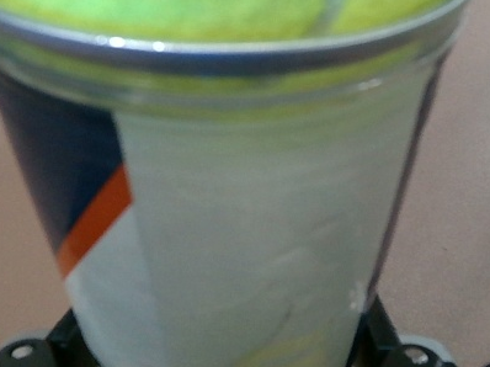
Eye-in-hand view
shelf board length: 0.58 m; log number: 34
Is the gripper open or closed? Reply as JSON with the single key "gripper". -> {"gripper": "open"}
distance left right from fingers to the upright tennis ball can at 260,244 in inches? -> Right by 0.4 inches
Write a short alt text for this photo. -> A close-up, slightly blurry view of a clear can with a fuzzy yellow-green ball at the top, between black gripper parts.
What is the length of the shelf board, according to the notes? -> 0.58 m
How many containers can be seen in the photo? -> There is one container.
